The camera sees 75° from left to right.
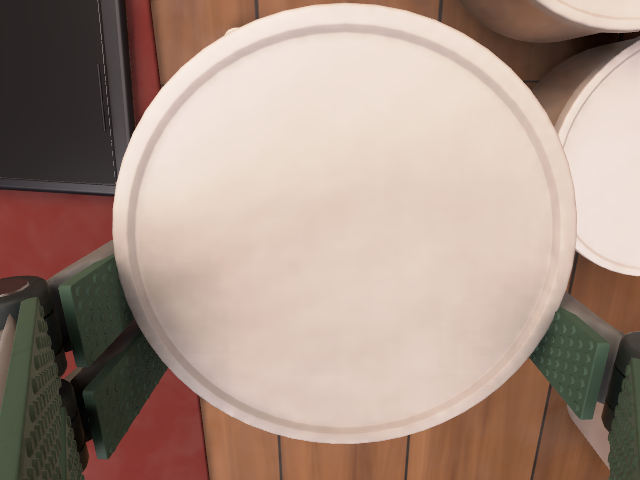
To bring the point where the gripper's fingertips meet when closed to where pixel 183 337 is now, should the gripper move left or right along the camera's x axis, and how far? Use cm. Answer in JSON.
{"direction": "left", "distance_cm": 5.3}

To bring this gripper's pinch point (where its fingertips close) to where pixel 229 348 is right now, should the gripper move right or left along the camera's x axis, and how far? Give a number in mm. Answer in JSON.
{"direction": "left", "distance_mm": 37}

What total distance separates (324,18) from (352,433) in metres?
0.135

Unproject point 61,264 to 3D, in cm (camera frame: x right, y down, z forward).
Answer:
(-23.8, 2.3, 38.3)

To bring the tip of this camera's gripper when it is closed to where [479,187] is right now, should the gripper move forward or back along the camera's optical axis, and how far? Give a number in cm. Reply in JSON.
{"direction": "back", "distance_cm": 5.1}

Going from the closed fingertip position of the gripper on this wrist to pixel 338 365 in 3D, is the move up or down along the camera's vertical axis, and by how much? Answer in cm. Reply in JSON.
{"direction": "down", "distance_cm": 2.1}

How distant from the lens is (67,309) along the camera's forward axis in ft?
0.374

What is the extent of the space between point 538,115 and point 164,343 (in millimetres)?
136

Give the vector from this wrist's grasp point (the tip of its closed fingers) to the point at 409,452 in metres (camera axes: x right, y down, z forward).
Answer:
(0.092, 0.210, 0.281)

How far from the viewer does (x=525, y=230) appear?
0.417 ft

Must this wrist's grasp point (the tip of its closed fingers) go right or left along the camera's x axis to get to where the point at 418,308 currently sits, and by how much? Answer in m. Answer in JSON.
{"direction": "right", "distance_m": 0.026}

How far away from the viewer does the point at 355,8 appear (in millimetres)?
108

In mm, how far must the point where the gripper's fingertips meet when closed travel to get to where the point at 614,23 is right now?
217

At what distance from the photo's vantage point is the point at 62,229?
14.65 inches

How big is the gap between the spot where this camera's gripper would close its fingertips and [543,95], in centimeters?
24.5

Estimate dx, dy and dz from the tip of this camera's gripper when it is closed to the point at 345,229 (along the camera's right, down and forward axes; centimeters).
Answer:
(0.2, -2.6, -4.5)

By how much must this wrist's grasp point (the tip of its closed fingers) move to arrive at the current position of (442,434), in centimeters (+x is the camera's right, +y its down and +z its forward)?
(12.5, 18.6, 27.2)

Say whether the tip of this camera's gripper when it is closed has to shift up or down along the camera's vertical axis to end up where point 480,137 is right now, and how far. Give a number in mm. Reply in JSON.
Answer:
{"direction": "up", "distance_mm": 52}

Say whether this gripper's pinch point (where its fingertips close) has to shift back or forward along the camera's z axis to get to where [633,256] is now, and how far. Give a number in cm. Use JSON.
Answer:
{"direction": "forward", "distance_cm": 11.5}

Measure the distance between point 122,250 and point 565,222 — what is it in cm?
13.6
